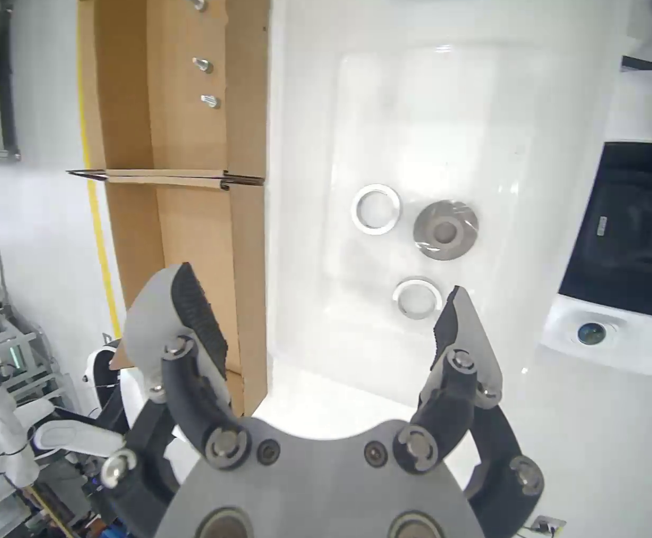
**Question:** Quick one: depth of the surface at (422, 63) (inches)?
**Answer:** Estimated at 8.5 in.

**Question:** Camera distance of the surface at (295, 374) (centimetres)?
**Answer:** Looks like 35.9 cm.

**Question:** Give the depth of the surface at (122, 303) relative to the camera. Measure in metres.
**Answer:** I'd estimate 1.763 m.

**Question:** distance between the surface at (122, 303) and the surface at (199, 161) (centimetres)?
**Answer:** My estimate is 198.4 cm.

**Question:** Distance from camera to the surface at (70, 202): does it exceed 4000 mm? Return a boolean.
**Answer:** False

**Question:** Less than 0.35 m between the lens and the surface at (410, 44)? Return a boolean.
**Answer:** True

